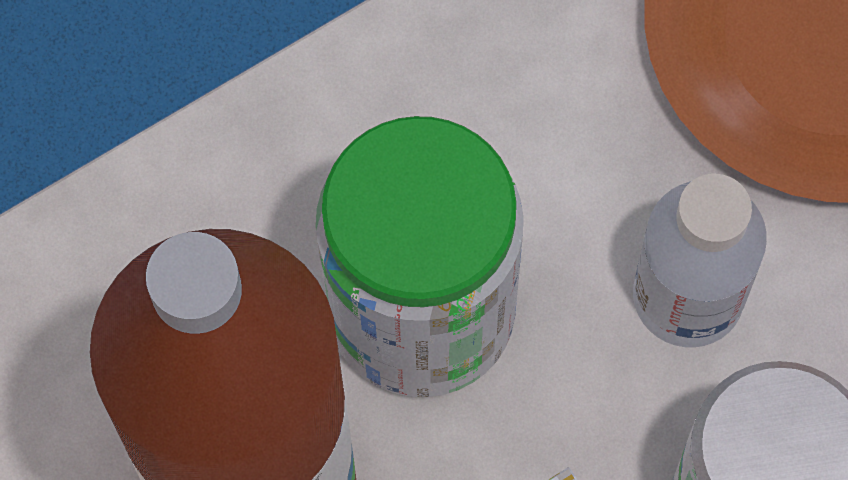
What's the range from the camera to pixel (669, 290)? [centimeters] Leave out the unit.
105

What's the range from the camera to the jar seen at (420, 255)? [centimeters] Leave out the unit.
98

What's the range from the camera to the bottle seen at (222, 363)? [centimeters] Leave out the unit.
82

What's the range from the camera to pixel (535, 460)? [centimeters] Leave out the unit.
109

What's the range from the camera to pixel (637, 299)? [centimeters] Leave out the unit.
110

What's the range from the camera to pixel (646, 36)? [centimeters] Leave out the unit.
114

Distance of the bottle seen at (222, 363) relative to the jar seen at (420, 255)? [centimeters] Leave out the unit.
17

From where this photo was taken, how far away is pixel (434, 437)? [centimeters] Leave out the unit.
110

